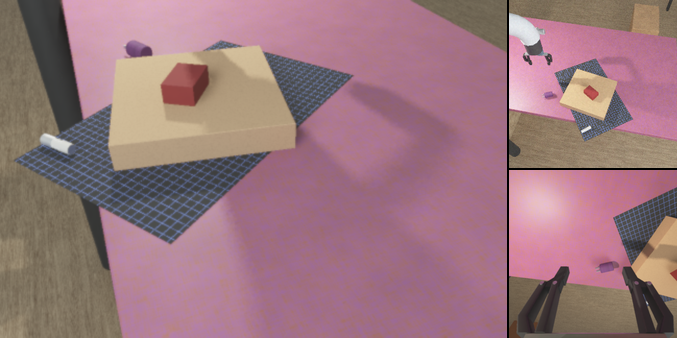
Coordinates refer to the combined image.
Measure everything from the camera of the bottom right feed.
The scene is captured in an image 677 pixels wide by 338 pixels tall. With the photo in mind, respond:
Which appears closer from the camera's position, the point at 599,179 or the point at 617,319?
the point at 599,179

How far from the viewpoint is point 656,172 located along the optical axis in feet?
0.590

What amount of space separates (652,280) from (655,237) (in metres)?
0.140

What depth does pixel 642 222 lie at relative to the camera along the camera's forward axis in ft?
0.772

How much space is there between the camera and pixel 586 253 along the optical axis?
29.1 centimetres

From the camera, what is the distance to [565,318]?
2338 mm

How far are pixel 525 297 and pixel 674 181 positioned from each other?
2.500 meters

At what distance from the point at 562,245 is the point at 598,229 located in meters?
0.115

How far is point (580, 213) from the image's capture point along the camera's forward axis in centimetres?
22.9

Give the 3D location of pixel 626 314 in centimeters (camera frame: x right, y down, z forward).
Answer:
(75.2, 135.9, 219.7)

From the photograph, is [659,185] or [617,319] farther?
[617,319]

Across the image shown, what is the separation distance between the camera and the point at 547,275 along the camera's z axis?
1.133ft

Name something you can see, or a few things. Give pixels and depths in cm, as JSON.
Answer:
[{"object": "charger", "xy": [605, 267], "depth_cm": 28.8}, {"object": "box", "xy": [669, 256], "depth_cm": 24.4}]

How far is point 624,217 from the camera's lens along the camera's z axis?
230mm

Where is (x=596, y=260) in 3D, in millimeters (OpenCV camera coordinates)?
(10, 20, 304)

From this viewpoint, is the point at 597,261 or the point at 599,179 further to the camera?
the point at 597,261

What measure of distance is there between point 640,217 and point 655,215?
3.6cm

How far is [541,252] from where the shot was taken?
29.3 centimetres
